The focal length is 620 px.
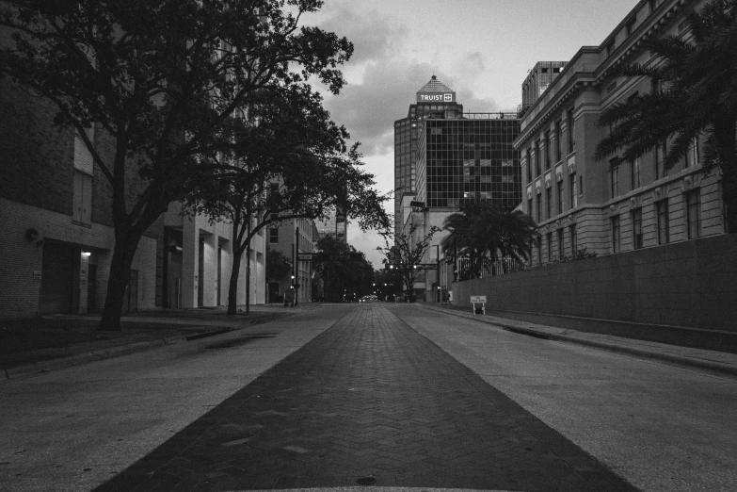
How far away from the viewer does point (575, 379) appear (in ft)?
32.1

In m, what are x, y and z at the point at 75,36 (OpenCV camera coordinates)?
(-7.66, -5.48, 16.16)

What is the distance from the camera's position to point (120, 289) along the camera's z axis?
18750 mm

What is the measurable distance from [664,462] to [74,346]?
12592 mm

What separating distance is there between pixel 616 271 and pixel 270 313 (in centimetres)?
2175

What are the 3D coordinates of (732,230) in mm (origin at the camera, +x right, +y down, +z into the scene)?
(11241, -479, 19062)

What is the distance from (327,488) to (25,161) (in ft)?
75.3

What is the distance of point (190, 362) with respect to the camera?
12.3 metres

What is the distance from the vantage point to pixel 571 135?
49.2 m

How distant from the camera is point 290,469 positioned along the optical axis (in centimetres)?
459

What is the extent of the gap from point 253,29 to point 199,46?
6.05ft

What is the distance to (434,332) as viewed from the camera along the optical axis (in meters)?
21.5

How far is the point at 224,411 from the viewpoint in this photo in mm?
6891

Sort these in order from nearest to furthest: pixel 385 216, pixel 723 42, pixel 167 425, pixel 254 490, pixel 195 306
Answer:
pixel 254 490 < pixel 167 425 < pixel 723 42 < pixel 385 216 < pixel 195 306

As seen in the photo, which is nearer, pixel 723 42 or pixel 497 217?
pixel 723 42

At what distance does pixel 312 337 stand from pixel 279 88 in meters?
8.35

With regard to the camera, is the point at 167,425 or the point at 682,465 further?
the point at 167,425

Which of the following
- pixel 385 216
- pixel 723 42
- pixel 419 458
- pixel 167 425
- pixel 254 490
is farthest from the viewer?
pixel 385 216

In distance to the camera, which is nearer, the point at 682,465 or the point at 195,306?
the point at 682,465

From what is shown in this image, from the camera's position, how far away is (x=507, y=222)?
46.5 m

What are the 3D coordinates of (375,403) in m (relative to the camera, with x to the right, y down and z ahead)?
(0.08, 1.87, 7.31)

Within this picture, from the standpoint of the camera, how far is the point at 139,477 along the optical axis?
4488 mm

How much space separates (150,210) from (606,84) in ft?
119
